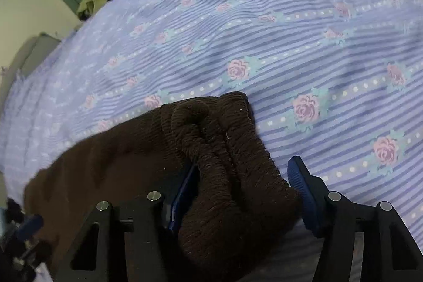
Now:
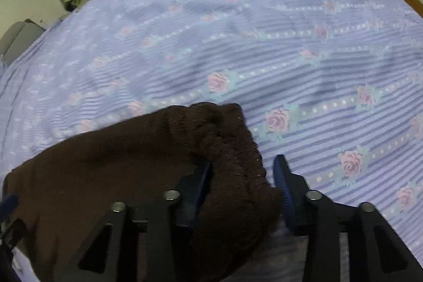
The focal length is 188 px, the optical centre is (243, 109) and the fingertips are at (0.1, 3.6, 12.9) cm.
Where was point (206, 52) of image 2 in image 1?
[223, 40]
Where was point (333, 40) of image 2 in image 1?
[356, 19]
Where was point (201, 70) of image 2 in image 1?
[220, 59]
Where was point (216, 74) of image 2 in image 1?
[236, 61]
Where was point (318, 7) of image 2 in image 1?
out of view
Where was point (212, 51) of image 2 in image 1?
[229, 39]
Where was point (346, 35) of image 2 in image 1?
[368, 13]
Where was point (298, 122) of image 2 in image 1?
[329, 108]
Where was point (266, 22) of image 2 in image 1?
[284, 4]
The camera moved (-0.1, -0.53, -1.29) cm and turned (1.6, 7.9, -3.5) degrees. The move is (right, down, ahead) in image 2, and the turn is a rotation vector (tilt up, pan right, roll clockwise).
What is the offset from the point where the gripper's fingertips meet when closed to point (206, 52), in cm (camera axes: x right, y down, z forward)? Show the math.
Match in image 1: (223, 40)
Lens distortion: small
With the camera's turn undone = (223, 40) rotated by (-1.6, -7.9, 3.5) degrees = (201, 42)
Parallax in y = 42 - 52 = -10 px
Pixels from centre = 42 - 109 = -67 px
Depth = (focal length × move down - pixels from centre × move ahead) / parallax = (188 × (-0.53) - (-67) × (-1.29)) / (-10) = (-99.64 - 86.43) / (-10) = -186.07 / (-10) = 18.6 cm
Right of the camera ≈ -3.9 cm
Down from the camera ≈ -6.0 cm
From the fingertips = (right, down, depth) - fingertips = (-3.9, -6.0, 18.6) - (0.1, 3.6, 12.9) = (-4.0, -9.6, 5.7) cm
Is that point where the fingertips would close? no
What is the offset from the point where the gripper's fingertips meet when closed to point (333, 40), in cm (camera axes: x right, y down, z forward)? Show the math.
Match in image 1: (356, 19)
Lens distortion: too large to triangulate
Estimated depth ≈ 17.7 cm
Right of the camera ≈ 9.7 cm
Down from the camera ≈ -7.5 cm
From the fingertips = (right, down, depth) - fingertips = (9.7, -7.5, 17.7) - (0.1, 3.6, 12.9) = (9.6, -11.1, 4.8) cm
Is that point where the fingertips would close? no
